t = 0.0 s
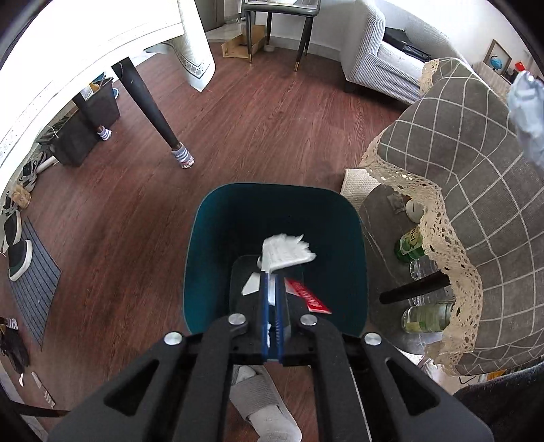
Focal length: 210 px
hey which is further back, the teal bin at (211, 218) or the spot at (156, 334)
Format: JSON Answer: {"value": "spot at (156, 334)"}
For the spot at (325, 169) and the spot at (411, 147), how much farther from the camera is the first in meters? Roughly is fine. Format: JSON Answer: {"value_m": 0.47}
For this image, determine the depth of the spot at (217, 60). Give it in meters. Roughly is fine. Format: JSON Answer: {"value_m": 1.04}
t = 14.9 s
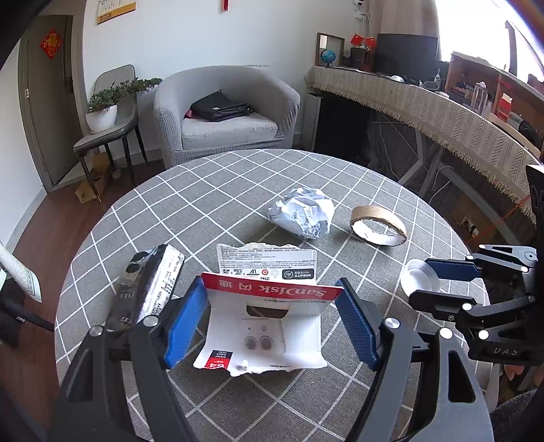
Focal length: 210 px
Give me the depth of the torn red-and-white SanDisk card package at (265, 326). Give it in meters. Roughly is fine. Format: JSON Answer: {"value_m": 0.13}
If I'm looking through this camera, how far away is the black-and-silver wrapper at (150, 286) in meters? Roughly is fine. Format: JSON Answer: {"value_m": 0.11}
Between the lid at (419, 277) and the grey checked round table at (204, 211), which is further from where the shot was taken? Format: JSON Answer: {"value": "grey checked round table"}
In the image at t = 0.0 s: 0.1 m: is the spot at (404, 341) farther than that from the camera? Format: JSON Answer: {"value": true}
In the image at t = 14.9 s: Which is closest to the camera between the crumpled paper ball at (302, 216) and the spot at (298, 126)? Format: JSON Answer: {"value": "crumpled paper ball at (302, 216)"}
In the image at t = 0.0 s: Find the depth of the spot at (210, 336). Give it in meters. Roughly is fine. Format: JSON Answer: {"value_m": 0.07}
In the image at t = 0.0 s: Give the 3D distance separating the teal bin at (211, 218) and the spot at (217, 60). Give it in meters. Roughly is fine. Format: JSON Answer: {"value_m": 1.35}
